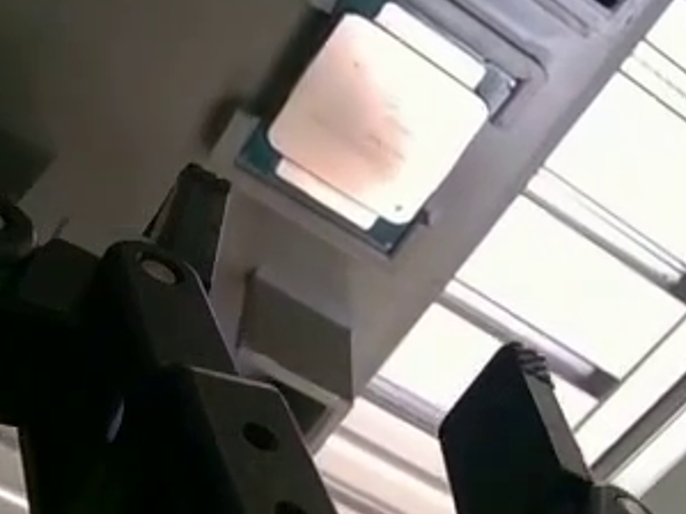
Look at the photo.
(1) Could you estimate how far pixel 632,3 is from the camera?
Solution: Around 7.8 inches
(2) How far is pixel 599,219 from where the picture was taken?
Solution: Around 10.1 inches
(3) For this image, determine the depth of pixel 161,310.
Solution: Around 4.0 inches
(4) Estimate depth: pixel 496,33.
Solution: Around 8.7 inches
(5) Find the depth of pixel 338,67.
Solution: Around 8.4 inches
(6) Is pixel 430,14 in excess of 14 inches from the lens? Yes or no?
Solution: No
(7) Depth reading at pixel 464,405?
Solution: Around 6.1 inches
